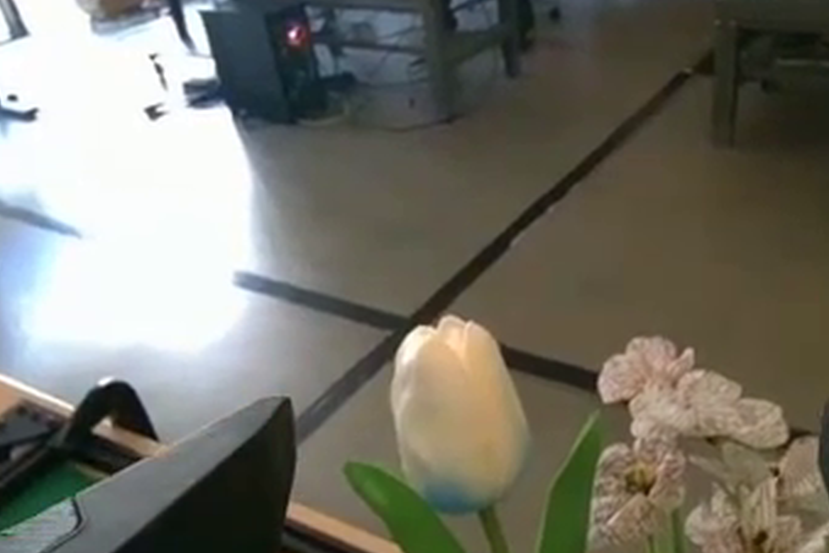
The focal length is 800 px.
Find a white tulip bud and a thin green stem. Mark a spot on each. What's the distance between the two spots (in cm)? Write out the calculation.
White tulip bud: at (460, 419), depth ≈ 18.7 cm
Thin green stem: at (487, 515), depth ≈ 19.8 cm
Difference across the image ≈ 2.6 cm
Depth difference = 19.8 - 18.7 = 1.1 cm
Total distance = sqrt(difference across the image^2 + depth difference^2) = sqrt(2.6^2 + 1.1^2) = 2.8 cm
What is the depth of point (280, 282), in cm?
244.7
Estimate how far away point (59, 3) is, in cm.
438.0
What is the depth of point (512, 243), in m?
2.49
